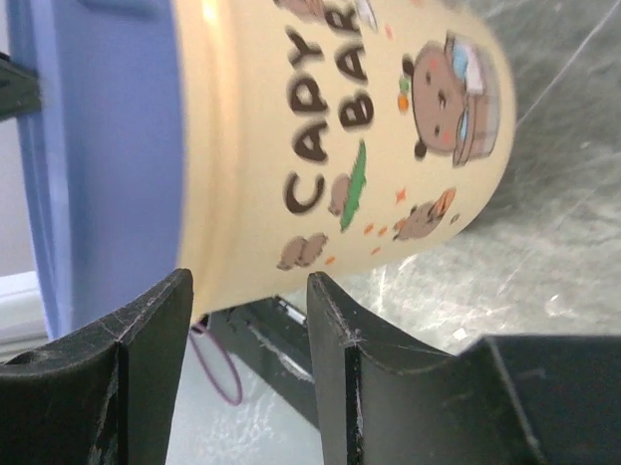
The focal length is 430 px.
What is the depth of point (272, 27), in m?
0.160
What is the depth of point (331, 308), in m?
0.104
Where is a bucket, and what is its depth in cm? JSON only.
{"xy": [266, 140], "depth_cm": 16.1}
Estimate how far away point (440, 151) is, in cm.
22.0
